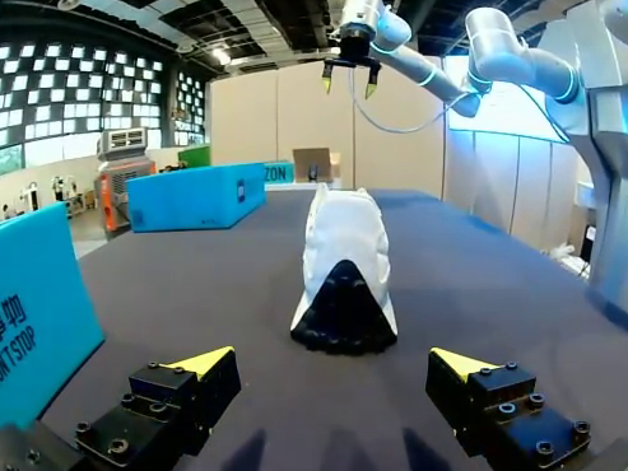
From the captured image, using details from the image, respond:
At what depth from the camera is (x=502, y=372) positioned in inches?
2.31

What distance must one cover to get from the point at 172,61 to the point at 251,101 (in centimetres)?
563.7

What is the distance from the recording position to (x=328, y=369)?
0.603ft

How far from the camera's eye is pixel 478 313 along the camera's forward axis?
0.235m

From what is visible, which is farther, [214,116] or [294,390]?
[214,116]

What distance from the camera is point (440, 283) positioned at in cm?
30.7

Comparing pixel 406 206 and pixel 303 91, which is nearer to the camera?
pixel 406 206

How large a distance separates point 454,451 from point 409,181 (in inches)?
95.15

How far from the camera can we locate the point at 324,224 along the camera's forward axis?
0.193 metres

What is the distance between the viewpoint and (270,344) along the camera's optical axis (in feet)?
0.707

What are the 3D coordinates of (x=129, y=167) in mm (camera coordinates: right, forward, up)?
(-2202, 2583, 832)

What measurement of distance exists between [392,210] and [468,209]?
193.6 cm

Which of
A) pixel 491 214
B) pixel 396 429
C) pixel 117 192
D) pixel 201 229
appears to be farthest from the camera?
pixel 117 192

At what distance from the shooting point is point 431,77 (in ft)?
2.274

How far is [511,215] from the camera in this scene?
2.108 meters

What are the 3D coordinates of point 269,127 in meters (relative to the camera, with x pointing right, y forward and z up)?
(-0.449, 2.488, 1.060)

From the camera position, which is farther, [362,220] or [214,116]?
[214,116]

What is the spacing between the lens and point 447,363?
75 mm

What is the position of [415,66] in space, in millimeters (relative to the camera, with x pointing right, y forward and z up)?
(303, 676, 532)

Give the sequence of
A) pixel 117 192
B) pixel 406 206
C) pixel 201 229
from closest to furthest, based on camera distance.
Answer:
pixel 201 229 < pixel 406 206 < pixel 117 192

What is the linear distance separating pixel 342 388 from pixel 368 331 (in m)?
0.051

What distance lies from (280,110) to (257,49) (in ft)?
17.044

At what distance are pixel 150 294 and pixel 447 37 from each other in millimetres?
7021
